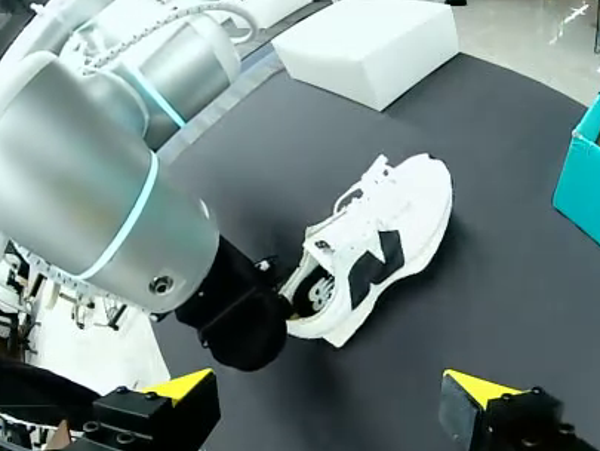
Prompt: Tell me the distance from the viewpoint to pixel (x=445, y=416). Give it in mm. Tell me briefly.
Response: Relative to the camera, pixel (x=445, y=416) sits at a depth of 95 mm.

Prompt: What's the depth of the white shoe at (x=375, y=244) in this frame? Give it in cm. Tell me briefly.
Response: The depth of the white shoe at (x=375, y=244) is 35.0 cm.

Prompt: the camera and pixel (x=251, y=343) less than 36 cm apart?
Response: yes

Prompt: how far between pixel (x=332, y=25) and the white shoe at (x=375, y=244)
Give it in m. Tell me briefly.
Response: The distance of pixel (x=332, y=25) from the white shoe at (x=375, y=244) is about 0.599 m.

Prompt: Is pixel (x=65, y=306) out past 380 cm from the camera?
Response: no

